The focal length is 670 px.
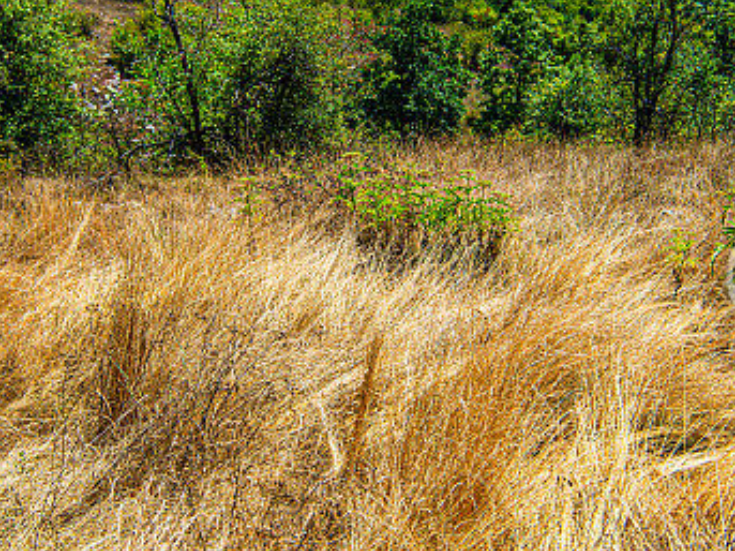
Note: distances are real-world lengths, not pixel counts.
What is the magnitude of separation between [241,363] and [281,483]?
720 mm

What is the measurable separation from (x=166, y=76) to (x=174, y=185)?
4.66 metres

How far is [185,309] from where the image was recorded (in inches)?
129

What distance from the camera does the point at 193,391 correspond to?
2695 millimetres

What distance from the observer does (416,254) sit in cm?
428

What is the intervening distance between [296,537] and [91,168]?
812 centimetres

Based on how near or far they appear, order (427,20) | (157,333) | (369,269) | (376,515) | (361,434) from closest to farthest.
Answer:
(376,515) < (361,434) < (157,333) < (369,269) < (427,20)

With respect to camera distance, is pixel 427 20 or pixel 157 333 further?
pixel 427 20

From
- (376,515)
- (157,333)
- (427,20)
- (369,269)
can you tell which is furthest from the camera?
(427,20)

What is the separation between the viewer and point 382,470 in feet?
7.71

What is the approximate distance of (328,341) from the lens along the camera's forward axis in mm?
3285

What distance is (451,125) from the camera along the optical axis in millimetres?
23125

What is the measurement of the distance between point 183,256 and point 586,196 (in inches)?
126

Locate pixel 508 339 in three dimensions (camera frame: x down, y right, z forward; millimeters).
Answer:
(283, 612, 2974)

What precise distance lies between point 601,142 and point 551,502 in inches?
307

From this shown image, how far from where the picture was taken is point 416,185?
4.60 meters

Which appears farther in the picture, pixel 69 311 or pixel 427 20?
pixel 427 20

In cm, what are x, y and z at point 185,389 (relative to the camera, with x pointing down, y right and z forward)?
(46, -75, 271)

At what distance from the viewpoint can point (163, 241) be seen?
402 centimetres

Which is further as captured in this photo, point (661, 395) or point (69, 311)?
point (69, 311)

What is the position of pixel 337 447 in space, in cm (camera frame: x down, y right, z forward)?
(65, -12, 254)

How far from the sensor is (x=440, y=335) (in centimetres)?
326

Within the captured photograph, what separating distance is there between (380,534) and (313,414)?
769 millimetres
